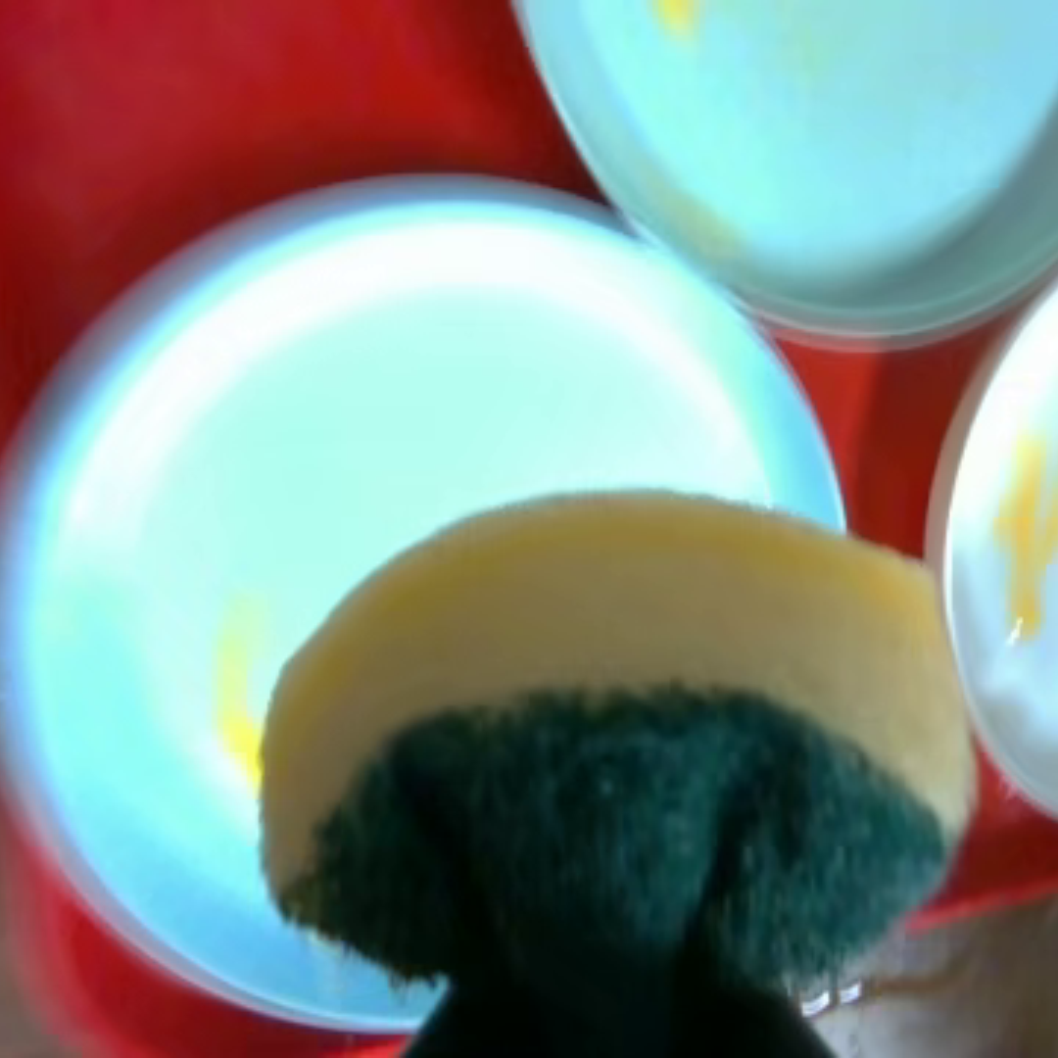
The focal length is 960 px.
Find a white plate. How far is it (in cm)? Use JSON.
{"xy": [418, 354], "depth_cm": 22.0}
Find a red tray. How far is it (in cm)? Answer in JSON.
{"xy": [124, 119], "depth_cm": 19.3}
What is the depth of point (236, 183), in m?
0.20
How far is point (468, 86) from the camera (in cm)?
21.7
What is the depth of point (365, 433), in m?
0.22
